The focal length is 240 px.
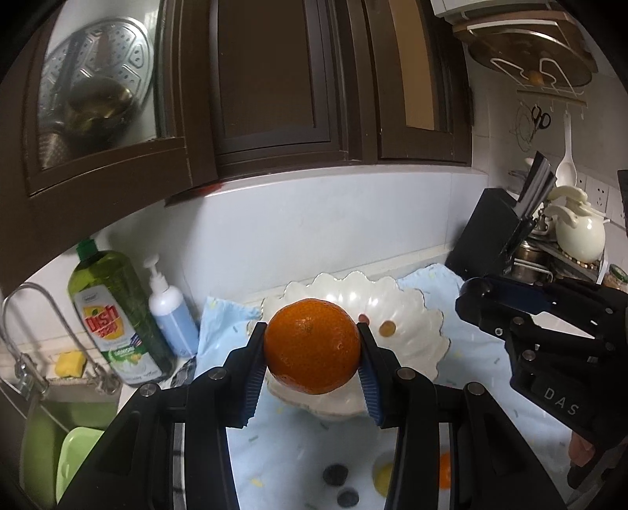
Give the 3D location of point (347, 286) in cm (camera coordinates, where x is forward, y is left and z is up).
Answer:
(43.7, -6.7, -3.7)

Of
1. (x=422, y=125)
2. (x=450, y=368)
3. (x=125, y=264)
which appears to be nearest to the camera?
(x=125, y=264)

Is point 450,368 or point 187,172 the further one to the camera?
point 450,368

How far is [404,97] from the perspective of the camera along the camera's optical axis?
418 millimetres

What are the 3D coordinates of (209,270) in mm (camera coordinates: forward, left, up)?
(378, 170, -7)

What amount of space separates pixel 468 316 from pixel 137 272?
0.435 meters

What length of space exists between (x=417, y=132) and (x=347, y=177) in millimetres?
259

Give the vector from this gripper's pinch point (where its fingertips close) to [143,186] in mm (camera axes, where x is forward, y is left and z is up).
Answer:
(76, 184, 122)

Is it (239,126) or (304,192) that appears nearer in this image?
(304,192)

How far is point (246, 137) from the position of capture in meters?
0.435

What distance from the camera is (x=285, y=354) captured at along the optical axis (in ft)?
0.294

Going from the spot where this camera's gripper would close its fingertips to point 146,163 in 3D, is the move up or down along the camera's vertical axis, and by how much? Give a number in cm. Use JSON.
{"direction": "up", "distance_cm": 14.9}

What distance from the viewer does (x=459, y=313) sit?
13.7 centimetres

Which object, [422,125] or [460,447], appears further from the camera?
[422,125]

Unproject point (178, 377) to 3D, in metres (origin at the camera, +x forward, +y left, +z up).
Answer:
(0.312, 0.211, -0.177)

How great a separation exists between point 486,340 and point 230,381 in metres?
0.433

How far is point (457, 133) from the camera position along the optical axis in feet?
1.643

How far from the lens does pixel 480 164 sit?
1.750 ft

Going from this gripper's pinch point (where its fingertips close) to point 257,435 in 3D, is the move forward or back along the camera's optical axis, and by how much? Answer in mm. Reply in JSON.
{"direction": "forward", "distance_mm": 109}

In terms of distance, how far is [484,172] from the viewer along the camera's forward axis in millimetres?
526

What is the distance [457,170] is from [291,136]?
415mm

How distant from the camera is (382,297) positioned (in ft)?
1.350

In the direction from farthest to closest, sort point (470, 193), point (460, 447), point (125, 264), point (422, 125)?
point (470, 193), point (422, 125), point (125, 264), point (460, 447)

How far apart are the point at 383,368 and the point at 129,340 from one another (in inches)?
13.32

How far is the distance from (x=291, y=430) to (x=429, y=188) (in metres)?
0.512

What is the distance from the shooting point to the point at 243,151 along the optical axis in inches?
17.48

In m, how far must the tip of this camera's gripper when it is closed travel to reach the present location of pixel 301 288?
0.297
